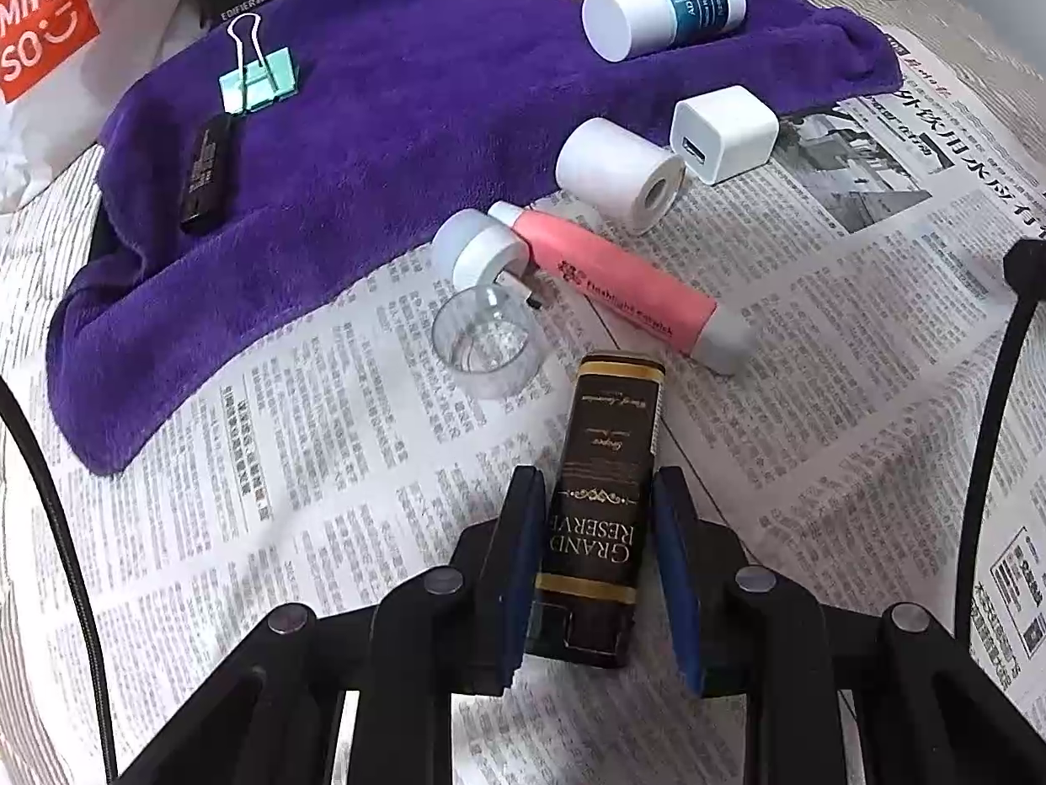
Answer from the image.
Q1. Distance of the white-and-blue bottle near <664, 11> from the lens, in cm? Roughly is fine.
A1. Approximately 18 cm

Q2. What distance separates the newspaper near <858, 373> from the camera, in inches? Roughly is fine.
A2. Approximately 6 in

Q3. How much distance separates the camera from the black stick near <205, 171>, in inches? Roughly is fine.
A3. Approximately 6 in

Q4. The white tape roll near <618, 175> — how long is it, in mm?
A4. Approximately 40 mm

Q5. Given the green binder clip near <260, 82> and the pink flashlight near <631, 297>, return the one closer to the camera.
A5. The pink flashlight

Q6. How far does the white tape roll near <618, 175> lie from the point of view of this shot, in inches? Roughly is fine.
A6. Approximately 6 in

